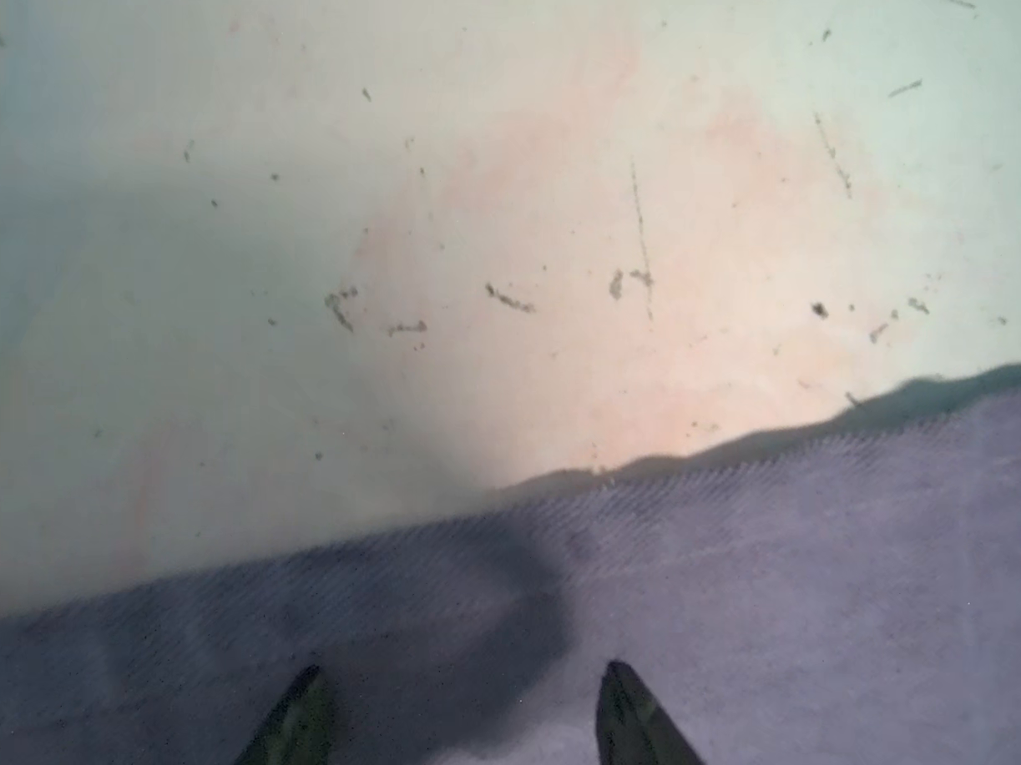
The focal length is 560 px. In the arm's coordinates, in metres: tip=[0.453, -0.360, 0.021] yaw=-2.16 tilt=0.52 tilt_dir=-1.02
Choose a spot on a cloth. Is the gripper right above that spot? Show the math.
Cloth: at (957, 616)
Spot straight below the gripper: (447, 662)
Offset right in the image ≈ 0.120 m
Offset up in the image ≈ -0.004 m
Image right, in the arm's axes = (cos(yaw), sin(yaw)) = (cos(-2.16), sin(-2.16)) = (-0.556, -0.831)
Image up, in the arm's axes = (-sin(yaw), cos(yaw)) = (0.831, -0.556)
Move = offset right * image right + offset up * image up = 0.120 * (-0.556, -0.831) + (-0.004) * (0.831, -0.556) = (-0.070, -0.097) m
Target = tip + move = (0.453, -0.360) + (-0.070, -0.097) = (0.383, -0.457) m
Distance to move = sqrt((-0.070)^2 + (-0.097)^2) = 0.120 m
Lined up (within 0.02 m)? 0.120 >= 0.02, so no
